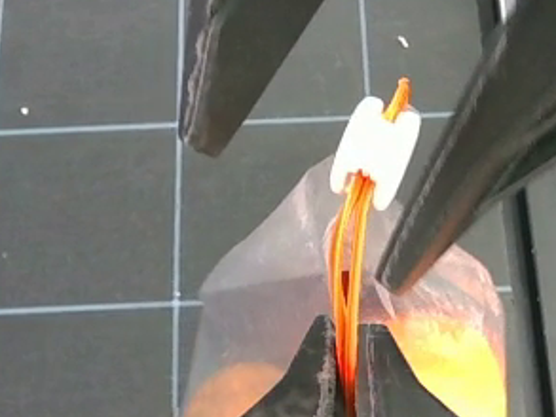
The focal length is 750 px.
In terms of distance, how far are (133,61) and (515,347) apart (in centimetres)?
27.2

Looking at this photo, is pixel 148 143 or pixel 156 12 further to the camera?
pixel 156 12

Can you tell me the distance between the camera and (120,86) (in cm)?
44.8

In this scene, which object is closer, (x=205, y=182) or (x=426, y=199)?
(x=426, y=199)

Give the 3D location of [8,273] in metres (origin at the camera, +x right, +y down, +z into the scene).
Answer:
(-0.143, 0.036, 0.417)

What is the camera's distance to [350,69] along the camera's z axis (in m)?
0.439

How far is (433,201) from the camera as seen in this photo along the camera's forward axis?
142 millimetres

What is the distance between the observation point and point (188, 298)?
40.3 centimetres

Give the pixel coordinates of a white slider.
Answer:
(376, 148)

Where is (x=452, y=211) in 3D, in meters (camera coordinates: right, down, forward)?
(0.034, 0.001, 0.143)

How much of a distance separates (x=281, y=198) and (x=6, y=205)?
0.497 feet

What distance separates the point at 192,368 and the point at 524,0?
0.986 ft

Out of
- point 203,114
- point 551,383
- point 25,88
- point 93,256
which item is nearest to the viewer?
point 203,114

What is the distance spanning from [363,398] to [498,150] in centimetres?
5.7

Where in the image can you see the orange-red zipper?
[352,262]

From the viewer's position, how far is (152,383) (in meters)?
0.389

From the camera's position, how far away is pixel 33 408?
0.391 meters

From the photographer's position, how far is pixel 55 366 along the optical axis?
0.397m

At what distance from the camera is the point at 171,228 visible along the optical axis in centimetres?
41.6
